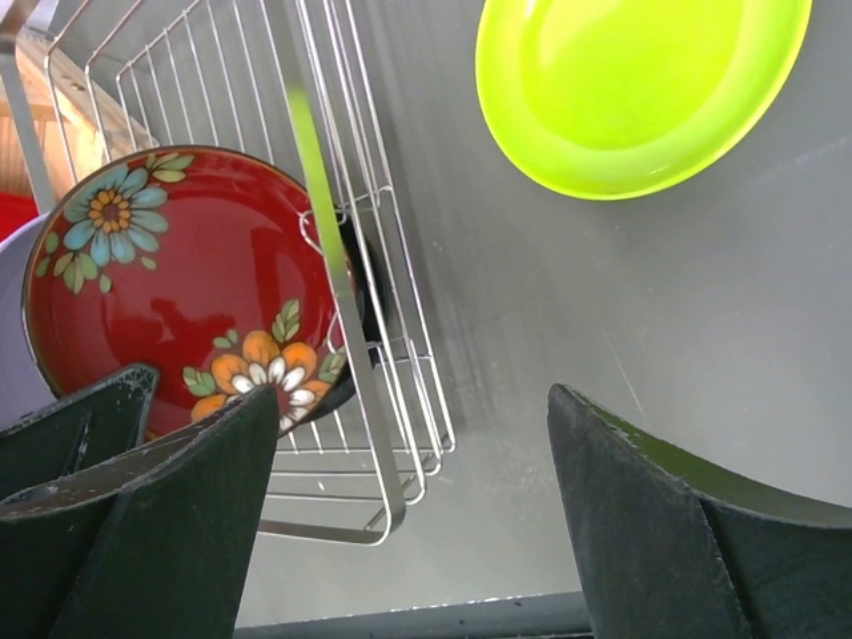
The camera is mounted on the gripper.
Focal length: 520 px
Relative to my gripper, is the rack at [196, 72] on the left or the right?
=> Left.
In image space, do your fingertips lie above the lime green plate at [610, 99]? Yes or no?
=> No.
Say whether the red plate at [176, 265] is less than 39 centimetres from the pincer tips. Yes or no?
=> Yes.
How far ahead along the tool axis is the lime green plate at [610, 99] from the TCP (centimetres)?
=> 17.5 centimetres.
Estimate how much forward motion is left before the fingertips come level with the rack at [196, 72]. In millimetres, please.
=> 375 millimetres.
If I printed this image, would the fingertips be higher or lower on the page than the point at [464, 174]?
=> Lower.
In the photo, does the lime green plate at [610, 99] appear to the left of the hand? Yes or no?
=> No.
